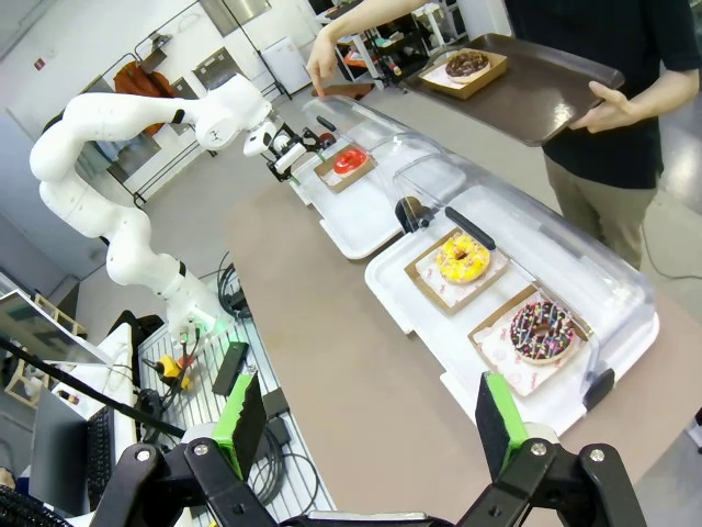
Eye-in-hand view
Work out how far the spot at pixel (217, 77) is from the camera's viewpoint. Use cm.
360.0 cm.

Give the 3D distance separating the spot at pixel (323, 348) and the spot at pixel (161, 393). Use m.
0.638 m.

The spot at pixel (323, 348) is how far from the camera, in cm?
71.6 cm.

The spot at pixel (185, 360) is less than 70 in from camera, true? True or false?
True.

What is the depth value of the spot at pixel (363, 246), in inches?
31.6 in.

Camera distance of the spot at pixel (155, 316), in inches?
52.5 in.

